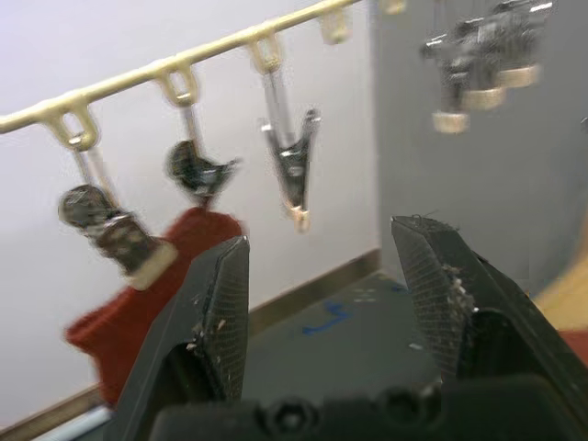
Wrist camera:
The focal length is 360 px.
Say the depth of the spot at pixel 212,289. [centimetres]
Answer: about 7.3 cm
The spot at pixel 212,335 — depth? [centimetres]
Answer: about 6.8 cm
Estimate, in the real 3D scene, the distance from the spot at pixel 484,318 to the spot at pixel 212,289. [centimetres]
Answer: about 5.1 cm
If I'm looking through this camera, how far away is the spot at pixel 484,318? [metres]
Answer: about 0.064 m
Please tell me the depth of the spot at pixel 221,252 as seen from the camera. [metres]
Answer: about 0.086 m
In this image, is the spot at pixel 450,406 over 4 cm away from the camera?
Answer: yes
